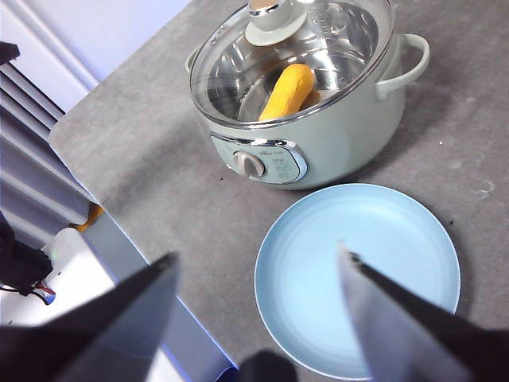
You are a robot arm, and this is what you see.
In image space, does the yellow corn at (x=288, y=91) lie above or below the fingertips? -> Above.
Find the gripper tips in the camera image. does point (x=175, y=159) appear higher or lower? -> Higher.
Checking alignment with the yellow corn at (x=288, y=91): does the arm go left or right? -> Right.
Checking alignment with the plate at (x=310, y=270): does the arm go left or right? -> Right.
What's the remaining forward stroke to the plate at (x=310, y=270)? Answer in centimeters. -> 21.8 cm.
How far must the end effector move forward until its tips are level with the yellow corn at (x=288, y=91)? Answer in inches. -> 13.6 in.
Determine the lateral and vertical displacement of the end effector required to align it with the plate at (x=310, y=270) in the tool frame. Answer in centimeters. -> Right by 5.5 cm / down by 15.2 cm.
